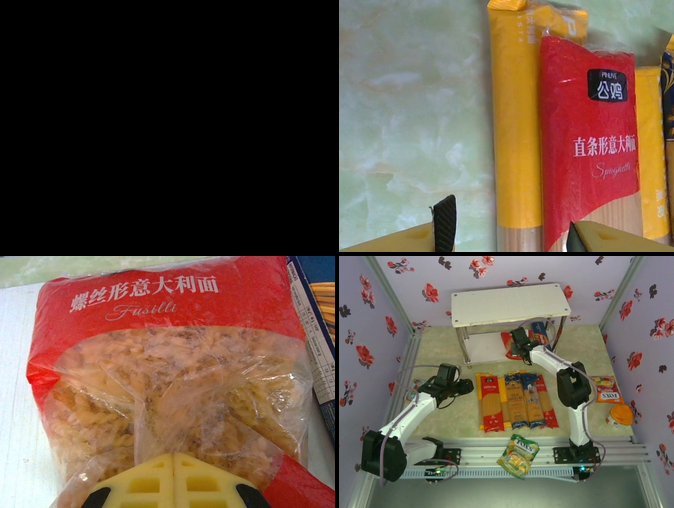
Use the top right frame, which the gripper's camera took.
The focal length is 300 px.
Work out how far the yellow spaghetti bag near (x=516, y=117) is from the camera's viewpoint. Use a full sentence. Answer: Along the camera's viewing axis, the yellow spaghetti bag near (x=516, y=117) is 192 mm out.
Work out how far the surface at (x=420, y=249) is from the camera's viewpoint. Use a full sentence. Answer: Along the camera's viewing axis, the surface at (x=420, y=249) is 70 mm out.
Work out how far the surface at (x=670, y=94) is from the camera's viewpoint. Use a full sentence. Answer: Along the camera's viewing axis, the surface at (x=670, y=94) is 234 mm out.
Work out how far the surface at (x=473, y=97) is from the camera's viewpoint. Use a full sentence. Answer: Along the camera's viewing axis, the surface at (x=473, y=97) is 208 mm out.
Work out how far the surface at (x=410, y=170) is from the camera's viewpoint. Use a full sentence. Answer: Along the camera's viewing axis, the surface at (x=410, y=170) is 190 mm out.
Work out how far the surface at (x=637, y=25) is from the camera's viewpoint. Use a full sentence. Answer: Along the camera's viewing axis, the surface at (x=637, y=25) is 273 mm out.
